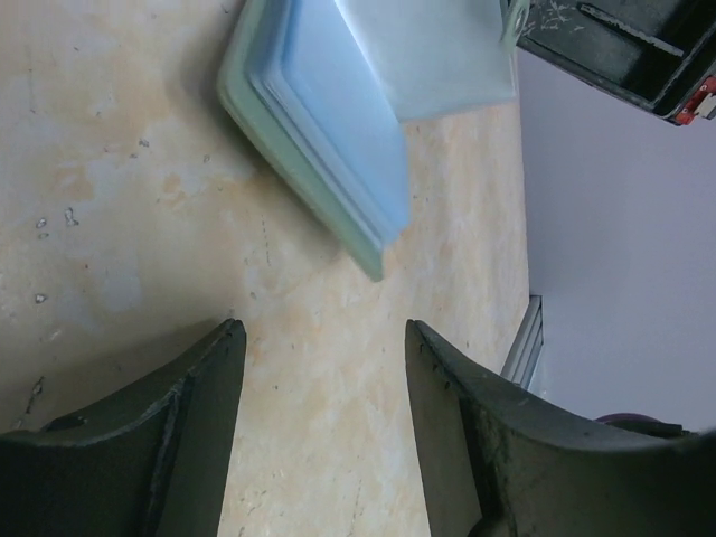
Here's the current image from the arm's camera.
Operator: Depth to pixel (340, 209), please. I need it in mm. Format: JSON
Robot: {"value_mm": 168}
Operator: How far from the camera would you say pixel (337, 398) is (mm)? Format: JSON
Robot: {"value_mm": 211}
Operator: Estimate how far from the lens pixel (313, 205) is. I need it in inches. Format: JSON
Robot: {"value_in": 6.2}
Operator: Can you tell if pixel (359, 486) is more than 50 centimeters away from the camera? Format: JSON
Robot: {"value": false}
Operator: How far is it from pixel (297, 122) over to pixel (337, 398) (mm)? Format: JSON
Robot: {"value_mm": 121}
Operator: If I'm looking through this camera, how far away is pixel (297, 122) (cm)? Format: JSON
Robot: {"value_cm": 14.5}
